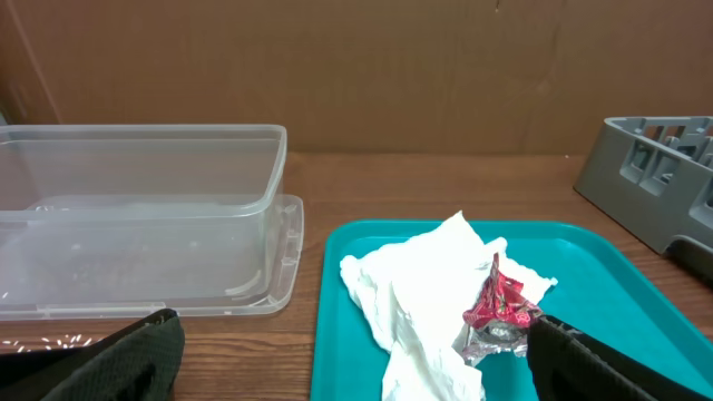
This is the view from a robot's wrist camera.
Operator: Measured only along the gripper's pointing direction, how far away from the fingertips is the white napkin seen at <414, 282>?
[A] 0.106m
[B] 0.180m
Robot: B
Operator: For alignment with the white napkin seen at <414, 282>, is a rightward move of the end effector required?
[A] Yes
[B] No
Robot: A
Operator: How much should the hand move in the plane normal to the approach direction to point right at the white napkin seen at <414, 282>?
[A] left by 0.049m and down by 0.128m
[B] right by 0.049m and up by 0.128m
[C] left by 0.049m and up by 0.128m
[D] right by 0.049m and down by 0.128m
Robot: D
